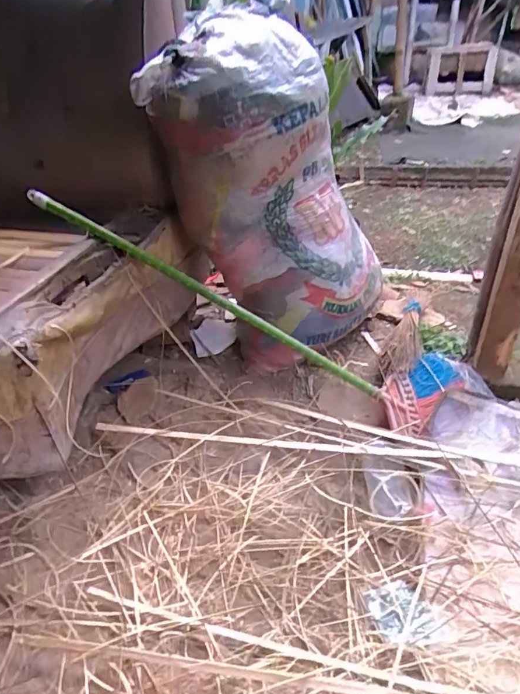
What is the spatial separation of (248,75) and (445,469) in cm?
75.3

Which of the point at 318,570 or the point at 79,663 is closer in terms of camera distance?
the point at 79,663

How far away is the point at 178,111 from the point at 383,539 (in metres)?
0.782

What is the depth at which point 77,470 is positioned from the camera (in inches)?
35.03

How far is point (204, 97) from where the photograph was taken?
739mm

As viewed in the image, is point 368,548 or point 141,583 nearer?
point 141,583

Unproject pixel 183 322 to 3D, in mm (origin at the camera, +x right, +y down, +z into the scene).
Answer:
(-199, -63, 1211)

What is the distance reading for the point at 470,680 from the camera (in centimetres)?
56.4

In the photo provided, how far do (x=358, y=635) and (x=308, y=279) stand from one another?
651 millimetres

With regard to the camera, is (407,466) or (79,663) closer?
(79,663)

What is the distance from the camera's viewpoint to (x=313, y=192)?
99.4 centimetres

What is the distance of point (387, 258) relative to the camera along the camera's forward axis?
2135mm

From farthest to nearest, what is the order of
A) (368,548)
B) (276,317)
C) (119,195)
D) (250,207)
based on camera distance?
(119,195)
(276,317)
(250,207)
(368,548)

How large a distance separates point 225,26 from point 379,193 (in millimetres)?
2164

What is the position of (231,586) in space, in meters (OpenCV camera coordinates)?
(-0.042, 0.350, 0.662)

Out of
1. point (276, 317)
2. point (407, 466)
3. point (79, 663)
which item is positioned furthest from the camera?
point (276, 317)

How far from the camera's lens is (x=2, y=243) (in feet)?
3.016

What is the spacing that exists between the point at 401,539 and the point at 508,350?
1.659ft

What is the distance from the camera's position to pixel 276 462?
0.848 meters

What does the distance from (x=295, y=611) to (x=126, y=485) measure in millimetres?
359

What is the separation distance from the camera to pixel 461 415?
89.3 centimetres

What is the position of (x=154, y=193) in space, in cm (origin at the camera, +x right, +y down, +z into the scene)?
(-23.5, -34.2, 104.2)

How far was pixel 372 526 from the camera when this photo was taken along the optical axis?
2.513ft
